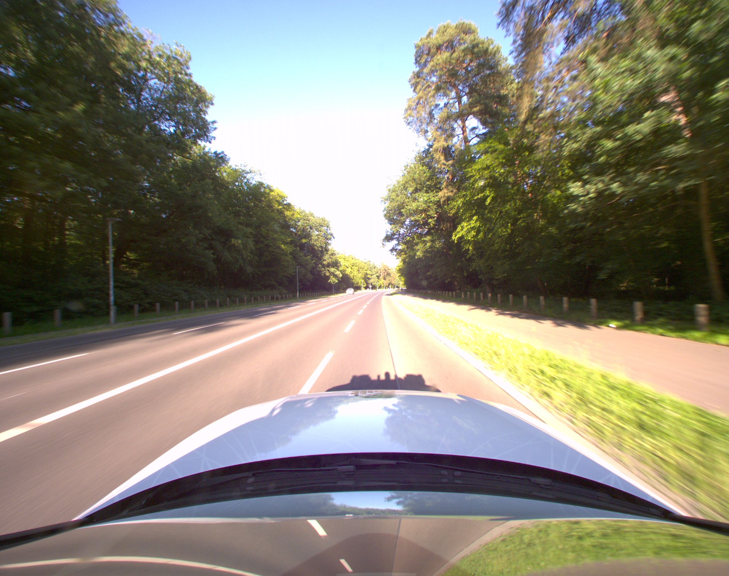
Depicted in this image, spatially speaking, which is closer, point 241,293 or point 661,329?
point 661,329

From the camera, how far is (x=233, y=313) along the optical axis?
16.9 metres

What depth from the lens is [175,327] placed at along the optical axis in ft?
36.3

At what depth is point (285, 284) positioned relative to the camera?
45268 millimetres

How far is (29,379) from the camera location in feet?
15.5

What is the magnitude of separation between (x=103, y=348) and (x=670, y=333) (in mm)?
15135

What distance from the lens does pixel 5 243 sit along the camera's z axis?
36.8 feet

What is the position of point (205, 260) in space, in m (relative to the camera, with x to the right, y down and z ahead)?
(-13.23, -2.04, 21.99)

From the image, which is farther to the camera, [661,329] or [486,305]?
[486,305]

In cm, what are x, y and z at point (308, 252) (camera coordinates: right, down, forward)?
(-1291, -701, 5796)

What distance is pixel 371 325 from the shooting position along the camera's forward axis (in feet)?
35.9

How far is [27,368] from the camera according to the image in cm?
540

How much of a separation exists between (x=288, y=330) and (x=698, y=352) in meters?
10.7

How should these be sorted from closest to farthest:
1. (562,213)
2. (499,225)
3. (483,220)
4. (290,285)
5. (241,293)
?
1. (562,213)
2. (499,225)
3. (483,220)
4. (241,293)
5. (290,285)

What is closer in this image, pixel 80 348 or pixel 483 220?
pixel 80 348

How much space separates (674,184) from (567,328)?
455 centimetres

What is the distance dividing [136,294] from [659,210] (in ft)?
91.6

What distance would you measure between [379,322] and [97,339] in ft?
31.6

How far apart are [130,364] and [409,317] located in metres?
10.5

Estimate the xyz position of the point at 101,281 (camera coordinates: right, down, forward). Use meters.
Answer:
(-15.86, -0.31, 16.15)

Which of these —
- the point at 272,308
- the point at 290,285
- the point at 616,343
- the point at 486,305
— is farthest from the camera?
the point at 290,285

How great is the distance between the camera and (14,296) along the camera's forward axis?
1224cm

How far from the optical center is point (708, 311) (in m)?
7.66
